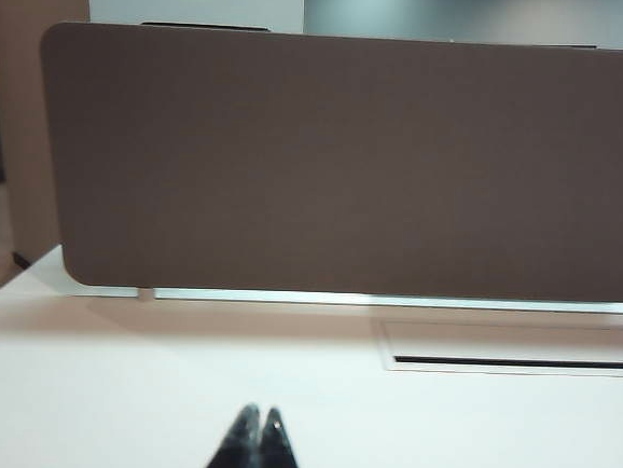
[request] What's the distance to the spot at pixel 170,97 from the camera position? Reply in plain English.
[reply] From where the picture was taken, the spot at pixel 170,97 is about 561 mm away.
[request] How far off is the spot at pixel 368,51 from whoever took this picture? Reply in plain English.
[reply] The spot at pixel 368,51 appears at a camera distance of 547 mm.
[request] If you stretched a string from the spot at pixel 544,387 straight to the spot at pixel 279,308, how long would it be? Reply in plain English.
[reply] As the crow flies, the spot at pixel 544,387 to the spot at pixel 279,308 is 330 mm.
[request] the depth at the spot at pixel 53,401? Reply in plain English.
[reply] The distance between the camera and the spot at pixel 53,401 comes out to 464 mm.
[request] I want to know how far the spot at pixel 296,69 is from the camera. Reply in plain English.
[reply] The spot at pixel 296,69 lies at roughly 553 mm from the camera.
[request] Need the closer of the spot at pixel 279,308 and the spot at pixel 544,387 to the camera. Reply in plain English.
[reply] Of the spot at pixel 544,387 and the spot at pixel 279,308, the one nearer the lens is the spot at pixel 544,387.
